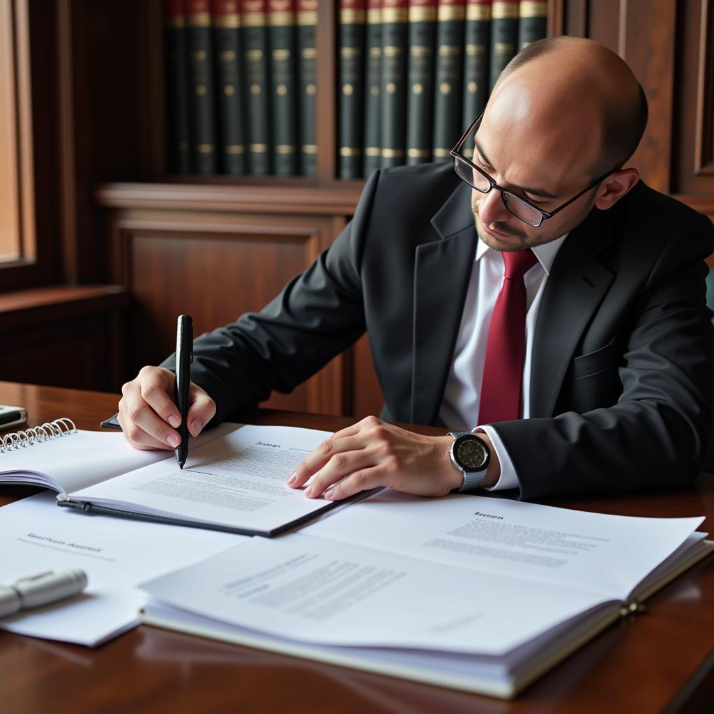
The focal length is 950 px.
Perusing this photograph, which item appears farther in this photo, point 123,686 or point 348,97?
point 348,97

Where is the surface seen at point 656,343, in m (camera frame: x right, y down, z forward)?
(0.48, -0.02, 1.53)

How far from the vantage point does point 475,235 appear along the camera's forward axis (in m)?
1.75

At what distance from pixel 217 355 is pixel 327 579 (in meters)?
0.87

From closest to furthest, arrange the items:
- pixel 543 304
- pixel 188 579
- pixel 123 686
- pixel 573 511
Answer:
pixel 123 686, pixel 188 579, pixel 573 511, pixel 543 304

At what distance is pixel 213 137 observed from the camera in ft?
10.1

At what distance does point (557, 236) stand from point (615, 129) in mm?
199

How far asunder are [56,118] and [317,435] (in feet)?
6.53

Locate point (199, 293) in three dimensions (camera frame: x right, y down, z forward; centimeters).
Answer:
(-51, -20, 308)

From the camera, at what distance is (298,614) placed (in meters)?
0.80

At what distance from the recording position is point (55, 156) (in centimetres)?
299

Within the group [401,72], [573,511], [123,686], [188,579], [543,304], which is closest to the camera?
[123,686]

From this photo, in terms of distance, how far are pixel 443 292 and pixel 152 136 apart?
1.77 metres

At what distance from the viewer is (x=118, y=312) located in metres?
3.12

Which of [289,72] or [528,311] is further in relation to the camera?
[289,72]

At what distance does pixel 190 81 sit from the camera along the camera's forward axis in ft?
10.1

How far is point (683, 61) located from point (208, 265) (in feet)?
5.01

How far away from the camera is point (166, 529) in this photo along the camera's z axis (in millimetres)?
1037

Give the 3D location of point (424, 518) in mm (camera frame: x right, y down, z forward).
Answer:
(76, 182, 1072)

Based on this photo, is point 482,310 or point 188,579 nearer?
point 188,579

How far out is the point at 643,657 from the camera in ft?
2.60

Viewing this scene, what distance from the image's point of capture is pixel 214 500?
1108mm

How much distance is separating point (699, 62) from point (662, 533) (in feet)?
5.71
